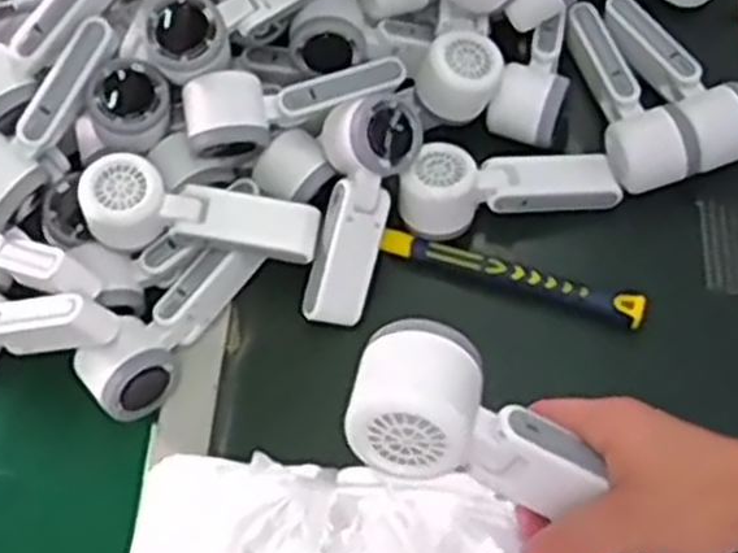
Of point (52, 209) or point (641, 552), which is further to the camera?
point (52, 209)

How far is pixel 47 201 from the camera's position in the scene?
2.454 ft

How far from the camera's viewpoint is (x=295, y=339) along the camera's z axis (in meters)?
0.753

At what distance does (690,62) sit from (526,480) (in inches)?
17.23

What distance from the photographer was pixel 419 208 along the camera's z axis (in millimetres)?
744

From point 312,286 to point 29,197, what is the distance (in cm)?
22.3

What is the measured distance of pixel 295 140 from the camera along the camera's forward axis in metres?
0.741

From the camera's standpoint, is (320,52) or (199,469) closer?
(199,469)

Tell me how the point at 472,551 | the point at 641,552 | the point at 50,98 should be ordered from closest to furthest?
the point at 641,552
the point at 472,551
the point at 50,98

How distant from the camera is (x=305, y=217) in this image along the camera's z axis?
728 mm

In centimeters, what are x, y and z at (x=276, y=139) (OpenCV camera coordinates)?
(-6.9, -10.2, 74.0)

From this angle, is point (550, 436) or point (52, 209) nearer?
point (550, 436)

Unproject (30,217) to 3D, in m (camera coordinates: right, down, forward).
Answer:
(-0.259, -0.046, 0.777)

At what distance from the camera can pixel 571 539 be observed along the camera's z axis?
1.539ft

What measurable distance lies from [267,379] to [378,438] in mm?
292

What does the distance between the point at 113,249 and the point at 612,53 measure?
1.355 feet

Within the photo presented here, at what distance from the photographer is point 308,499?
65.8cm

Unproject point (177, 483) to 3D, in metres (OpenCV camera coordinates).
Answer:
(-0.125, 0.134, 0.669)

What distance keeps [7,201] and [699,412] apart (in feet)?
1.703

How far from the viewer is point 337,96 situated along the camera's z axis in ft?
2.435

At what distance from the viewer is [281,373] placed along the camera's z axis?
74.0cm

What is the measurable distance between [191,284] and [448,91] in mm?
236

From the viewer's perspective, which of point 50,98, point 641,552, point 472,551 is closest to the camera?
point 641,552
